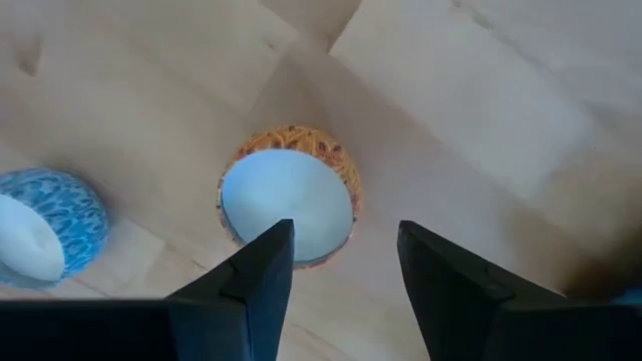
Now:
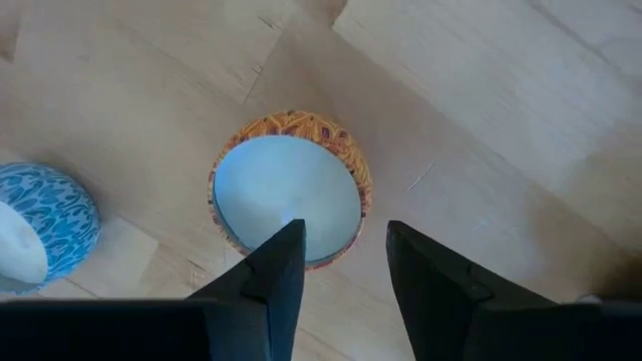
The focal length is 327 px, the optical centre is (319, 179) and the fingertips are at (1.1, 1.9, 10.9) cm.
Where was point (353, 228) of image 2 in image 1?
[345, 231]
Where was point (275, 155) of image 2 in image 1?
[277, 166]
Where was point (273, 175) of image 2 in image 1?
[275, 184]
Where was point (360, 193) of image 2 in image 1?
[352, 200]
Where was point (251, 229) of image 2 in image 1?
[254, 232]
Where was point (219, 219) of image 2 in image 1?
[225, 222]
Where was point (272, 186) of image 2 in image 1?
[274, 193]
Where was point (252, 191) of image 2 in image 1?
[257, 197]
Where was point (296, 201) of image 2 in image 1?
[295, 206]
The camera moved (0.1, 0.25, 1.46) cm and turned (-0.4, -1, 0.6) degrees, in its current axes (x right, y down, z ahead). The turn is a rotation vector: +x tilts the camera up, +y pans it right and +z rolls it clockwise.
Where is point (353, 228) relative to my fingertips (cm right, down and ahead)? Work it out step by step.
Match in image 1: (345, 231)
Lens distortion: small
With the camera's turn undone = (345, 231) rotated by (0.4, 1, -0.6) degrees = (351, 228)
Shift in x = 351 - 353 = -2 px, too small to triangulate
Depth by eye ≈ 12.0 cm
Right of the camera = (x - centre x) * depth / focal length = (353 - 319) * 12.0 / 327 = 1.2 cm
Down from the camera = (y - centre y) * depth / focal length = (228 - 179) * 12.0 / 327 = 1.8 cm
Offset = (right, down, depth) - fingertips = (1.2, 1.8, 12.0) - (1.1, 1.9, 10.9) = (0.1, -0.1, 1.1) cm
Between the fingers? maybe
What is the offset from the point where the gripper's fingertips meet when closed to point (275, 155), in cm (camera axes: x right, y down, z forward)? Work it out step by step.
Match in image 1: (277, 166)
Lens distortion: small
With the camera's turn undone = (277, 166) rotated by (0.4, 1, -0.6) degrees = (283, 164)
Shift in y = 164 - 155 = 9 px, too small to triangulate
Depth by eye ≈ 11.2 cm
Right of the camera = (x - centre x) * depth / focal length = (275 - 319) * 11.2 / 327 = -1.5 cm
Down from the camera = (y - centre y) * depth / focal length = (155 - 179) * 11.2 / 327 = -0.8 cm
Offset = (right, down, depth) - fingertips = (-1.5, -0.8, 11.2) - (1.1, 1.9, 10.9) = (-2.6, -2.7, 0.3) cm
Between the fingers? no
